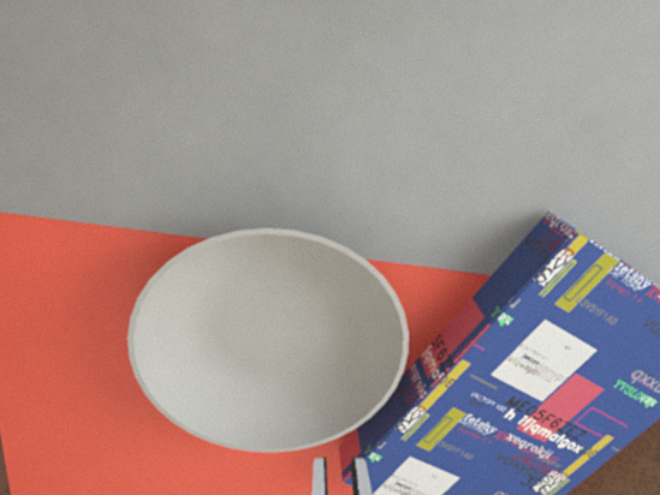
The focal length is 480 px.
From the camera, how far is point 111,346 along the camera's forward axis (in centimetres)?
28.6

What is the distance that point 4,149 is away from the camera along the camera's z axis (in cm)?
23.1

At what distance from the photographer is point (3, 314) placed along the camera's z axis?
0.887ft

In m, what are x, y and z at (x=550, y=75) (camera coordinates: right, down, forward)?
(0.107, -0.084, 0.236)

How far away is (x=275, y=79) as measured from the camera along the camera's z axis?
22.7cm

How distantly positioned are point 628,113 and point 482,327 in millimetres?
132

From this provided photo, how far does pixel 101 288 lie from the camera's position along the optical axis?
268 mm

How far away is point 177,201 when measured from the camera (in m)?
0.25

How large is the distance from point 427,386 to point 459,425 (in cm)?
3.8

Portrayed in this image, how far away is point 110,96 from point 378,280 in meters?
0.16

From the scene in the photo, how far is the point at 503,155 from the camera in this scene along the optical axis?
25.2 centimetres

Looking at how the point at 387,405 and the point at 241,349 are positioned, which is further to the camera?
the point at 387,405

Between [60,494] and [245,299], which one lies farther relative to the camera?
[60,494]

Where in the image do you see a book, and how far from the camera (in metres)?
(530,387), 0.287 metres

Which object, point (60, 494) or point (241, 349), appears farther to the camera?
point (60, 494)

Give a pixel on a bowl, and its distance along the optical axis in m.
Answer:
(268, 340), 0.287 m

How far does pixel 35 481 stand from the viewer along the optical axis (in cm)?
33.2

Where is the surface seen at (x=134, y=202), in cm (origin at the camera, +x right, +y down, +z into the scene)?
(-10.2, -2.4, 24.8)

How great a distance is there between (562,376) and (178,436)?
24.8cm
